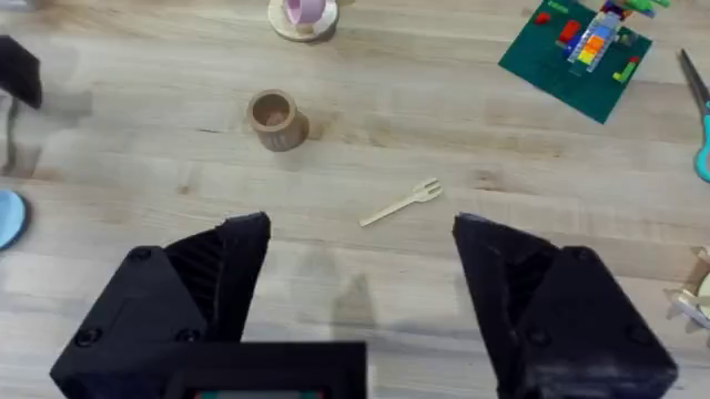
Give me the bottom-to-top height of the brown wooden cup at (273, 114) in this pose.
2 inches
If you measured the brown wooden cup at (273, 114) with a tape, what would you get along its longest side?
3 inches
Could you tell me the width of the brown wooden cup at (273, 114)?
2 inches
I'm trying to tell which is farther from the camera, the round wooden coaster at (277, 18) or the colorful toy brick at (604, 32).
the round wooden coaster
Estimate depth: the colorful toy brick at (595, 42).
19 inches
